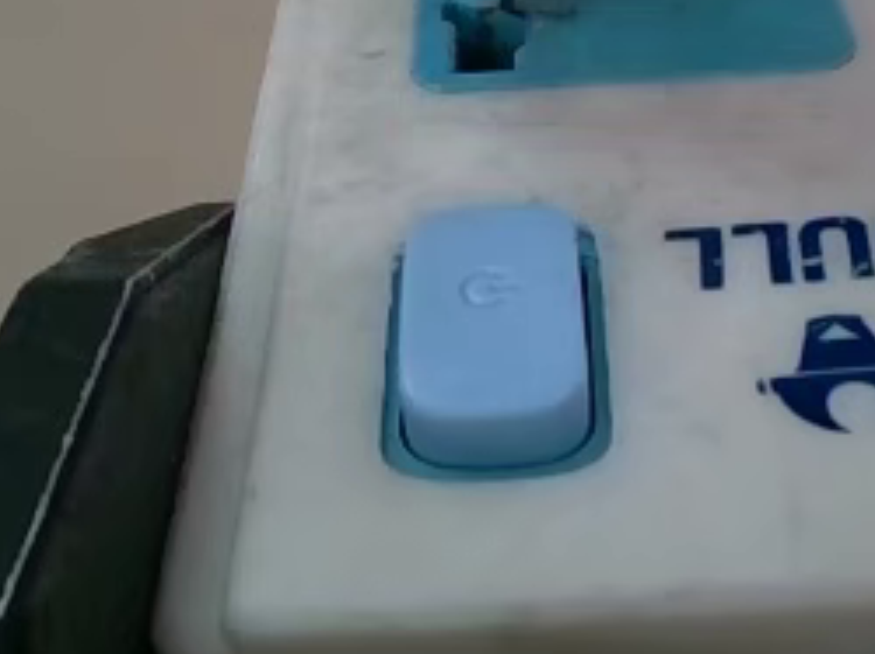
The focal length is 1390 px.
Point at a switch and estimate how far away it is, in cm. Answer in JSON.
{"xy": [495, 337], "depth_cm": 7.6}
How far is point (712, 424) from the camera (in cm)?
7.5
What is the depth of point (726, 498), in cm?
7.2
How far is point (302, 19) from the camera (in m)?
0.11
